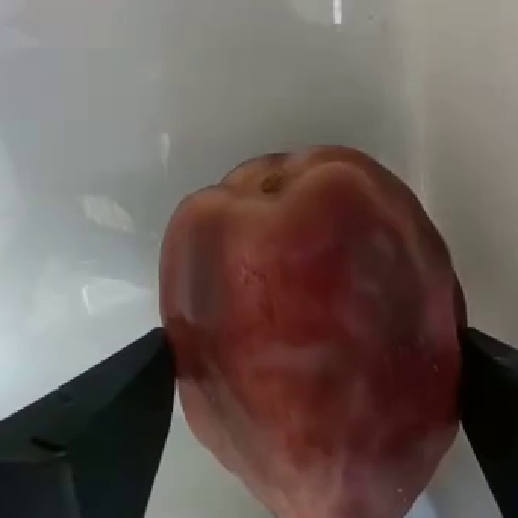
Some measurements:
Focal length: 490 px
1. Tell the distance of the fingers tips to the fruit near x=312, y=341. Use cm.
I estimate 3.1 cm.
